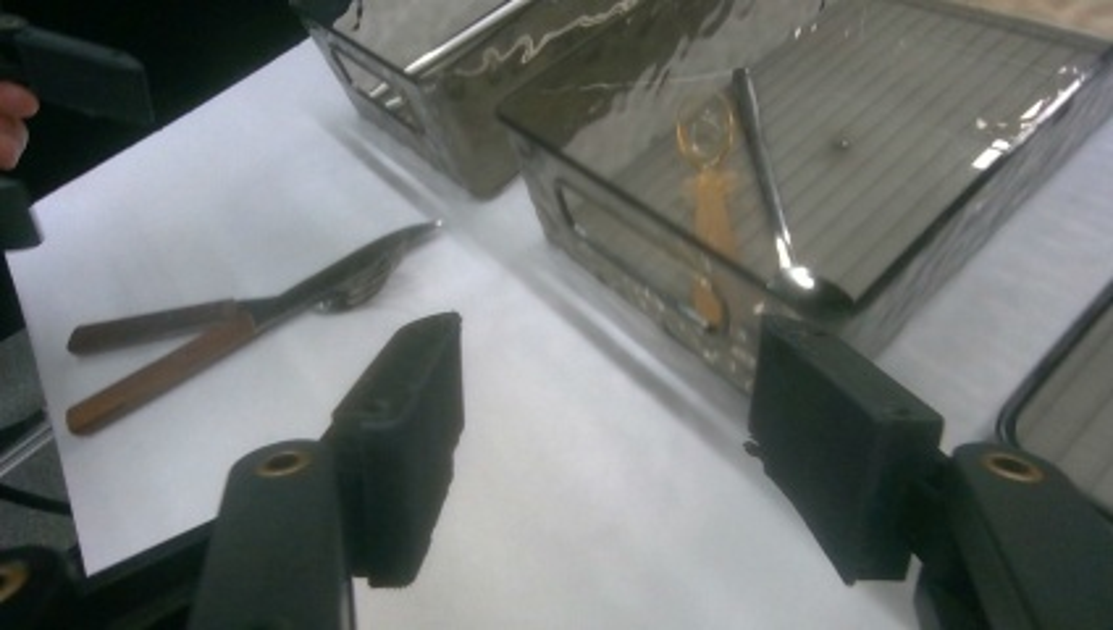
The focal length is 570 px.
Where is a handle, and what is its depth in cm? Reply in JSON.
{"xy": [153, 381], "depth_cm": 27.6}
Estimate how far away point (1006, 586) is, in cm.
5.0
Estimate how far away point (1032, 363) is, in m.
0.200
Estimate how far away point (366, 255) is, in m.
0.294
